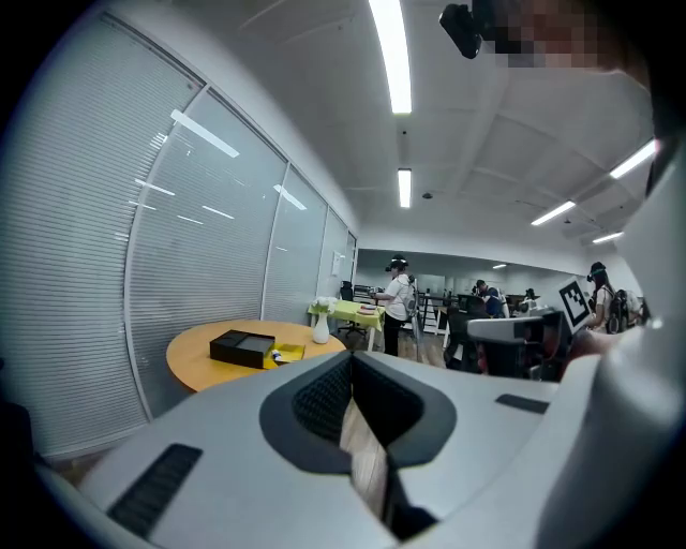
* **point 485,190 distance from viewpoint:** 3.1 m.
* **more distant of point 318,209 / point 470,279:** Point 470,279.
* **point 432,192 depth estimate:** 3.8 m.
